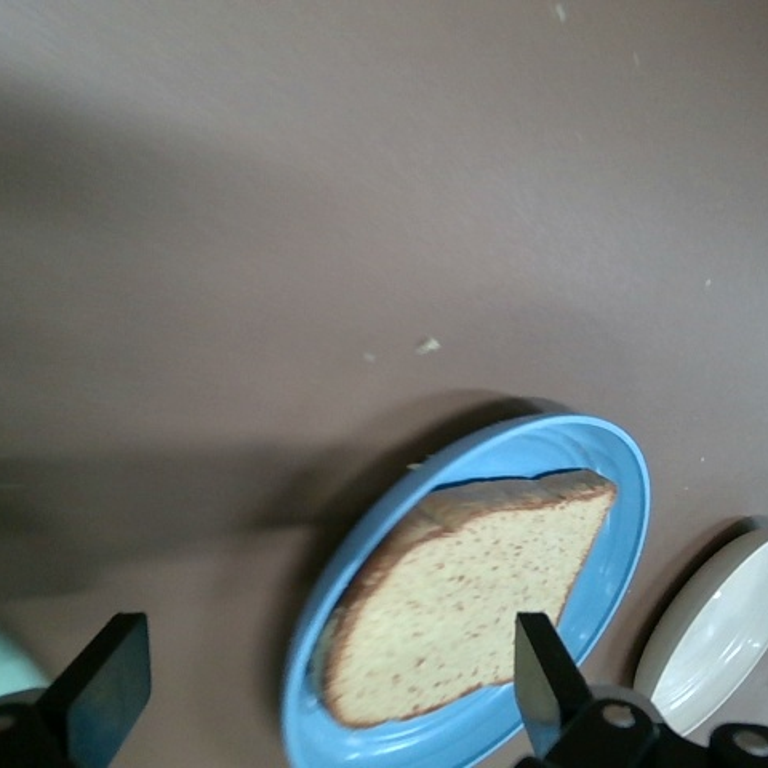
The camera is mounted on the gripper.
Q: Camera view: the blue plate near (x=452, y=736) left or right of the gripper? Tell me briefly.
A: Right!
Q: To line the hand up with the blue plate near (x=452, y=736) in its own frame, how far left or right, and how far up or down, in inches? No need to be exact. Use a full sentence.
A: It's 2 in right and 5 in down in the gripper's frame.
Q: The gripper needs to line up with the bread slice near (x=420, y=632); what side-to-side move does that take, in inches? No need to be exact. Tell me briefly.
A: About 1 in right.
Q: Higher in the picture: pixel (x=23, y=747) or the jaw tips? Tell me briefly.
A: In the picture, the jaw tips appear higher than pixel (x=23, y=747).
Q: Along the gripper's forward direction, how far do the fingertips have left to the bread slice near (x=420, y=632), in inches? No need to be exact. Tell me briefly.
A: The bread slice near (x=420, y=632) is 3 in ahead.
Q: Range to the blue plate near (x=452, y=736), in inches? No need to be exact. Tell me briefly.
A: About 12 in.
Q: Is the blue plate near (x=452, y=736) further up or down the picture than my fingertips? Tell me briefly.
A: The blue plate near (x=452, y=736) is further down in the picture.
